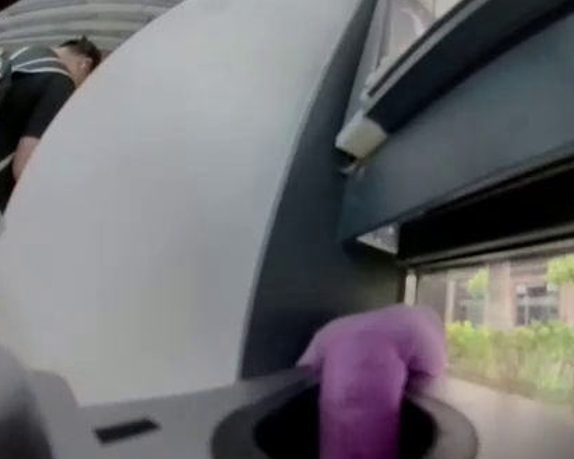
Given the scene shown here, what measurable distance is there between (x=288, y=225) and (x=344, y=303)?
6.4 centimetres

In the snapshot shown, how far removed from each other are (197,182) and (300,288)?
127 millimetres

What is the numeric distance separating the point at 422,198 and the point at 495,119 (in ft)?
0.15

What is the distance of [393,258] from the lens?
0.15 metres

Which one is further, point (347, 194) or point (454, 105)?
point (347, 194)

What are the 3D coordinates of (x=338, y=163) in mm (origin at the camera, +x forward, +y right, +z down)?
(160, 38, -52)

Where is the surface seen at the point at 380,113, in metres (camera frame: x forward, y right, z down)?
(0.117, 0.054, -0.075)

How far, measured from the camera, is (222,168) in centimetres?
19.0

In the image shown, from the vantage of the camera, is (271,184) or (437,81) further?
(271,184)

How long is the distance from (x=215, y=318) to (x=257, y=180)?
0.12m

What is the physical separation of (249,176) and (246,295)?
0.335 ft

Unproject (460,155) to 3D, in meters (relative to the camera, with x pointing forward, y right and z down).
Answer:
(0.065, 0.066, -0.033)

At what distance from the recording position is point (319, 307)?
0.13m

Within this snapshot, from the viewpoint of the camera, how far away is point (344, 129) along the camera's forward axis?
0.15 m

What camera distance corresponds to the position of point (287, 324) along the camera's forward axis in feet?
0.39

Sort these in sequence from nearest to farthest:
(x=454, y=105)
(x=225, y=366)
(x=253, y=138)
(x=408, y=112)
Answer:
(x=454, y=105)
(x=408, y=112)
(x=225, y=366)
(x=253, y=138)

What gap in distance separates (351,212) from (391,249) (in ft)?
0.16

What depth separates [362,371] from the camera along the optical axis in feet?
0.21

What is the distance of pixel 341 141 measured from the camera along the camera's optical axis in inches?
6.01

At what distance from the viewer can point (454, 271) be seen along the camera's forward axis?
12.3 cm

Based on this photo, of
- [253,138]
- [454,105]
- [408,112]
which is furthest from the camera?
[253,138]

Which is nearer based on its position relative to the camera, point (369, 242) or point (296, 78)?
point (369, 242)

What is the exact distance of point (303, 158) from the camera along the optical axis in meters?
0.15
